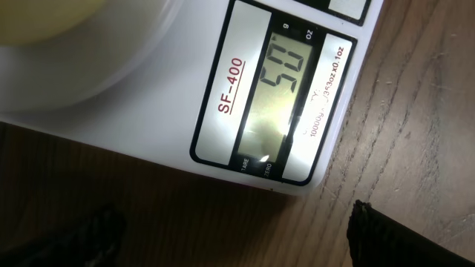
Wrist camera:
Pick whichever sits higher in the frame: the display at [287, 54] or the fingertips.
the display at [287, 54]
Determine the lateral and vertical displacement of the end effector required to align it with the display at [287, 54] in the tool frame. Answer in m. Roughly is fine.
right by 0.02, up by 0.06
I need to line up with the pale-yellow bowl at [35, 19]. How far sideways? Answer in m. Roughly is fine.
left by 0.06
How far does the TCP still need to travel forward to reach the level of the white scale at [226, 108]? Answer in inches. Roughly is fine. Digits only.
1
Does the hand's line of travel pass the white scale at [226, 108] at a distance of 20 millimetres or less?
no
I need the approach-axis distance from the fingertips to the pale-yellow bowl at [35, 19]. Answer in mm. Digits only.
11
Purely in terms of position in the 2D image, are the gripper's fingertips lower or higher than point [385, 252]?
higher
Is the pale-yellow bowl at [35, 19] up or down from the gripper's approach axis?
up
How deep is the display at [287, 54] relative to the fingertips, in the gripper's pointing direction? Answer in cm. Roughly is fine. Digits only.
3
